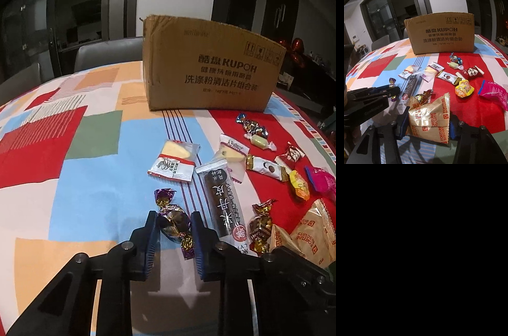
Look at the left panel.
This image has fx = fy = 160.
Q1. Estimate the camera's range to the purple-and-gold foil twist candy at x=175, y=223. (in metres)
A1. Estimated at 0.110 metres.

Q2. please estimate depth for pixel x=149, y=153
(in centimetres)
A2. The depth is 18.1 centimetres.

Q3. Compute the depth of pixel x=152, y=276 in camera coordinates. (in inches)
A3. Close to 3.9 inches.

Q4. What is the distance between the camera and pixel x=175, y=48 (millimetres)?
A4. Roughly 164 millimetres from the viewpoint.

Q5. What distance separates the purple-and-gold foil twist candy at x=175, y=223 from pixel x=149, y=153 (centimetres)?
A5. ~9.5 centimetres

